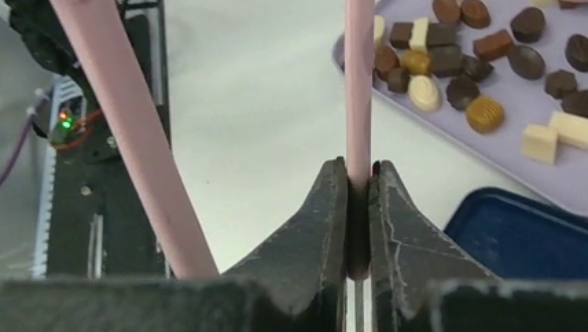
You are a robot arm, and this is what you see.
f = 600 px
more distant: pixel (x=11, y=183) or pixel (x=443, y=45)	pixel (x=11, y=183)
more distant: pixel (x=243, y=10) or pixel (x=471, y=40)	pixel (x=243, y=10)
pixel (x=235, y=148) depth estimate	56.8 cm
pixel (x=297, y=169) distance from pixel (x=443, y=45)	17.3 cm
